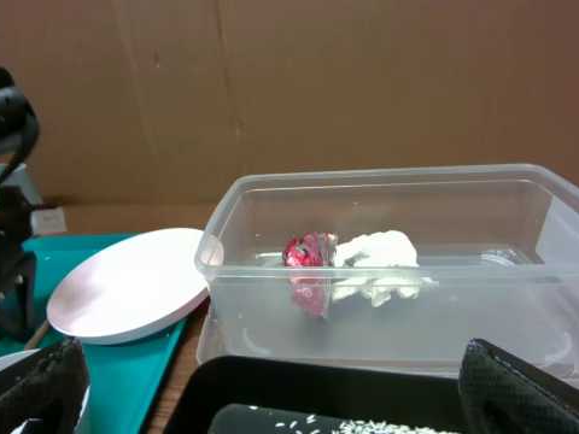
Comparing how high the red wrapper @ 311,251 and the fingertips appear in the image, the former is higher.
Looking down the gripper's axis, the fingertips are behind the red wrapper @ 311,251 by 0.281 meters.
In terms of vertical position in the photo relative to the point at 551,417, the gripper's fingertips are further up.
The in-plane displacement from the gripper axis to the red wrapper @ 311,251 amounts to 0.039 meters to the right and 0.131 meters down.
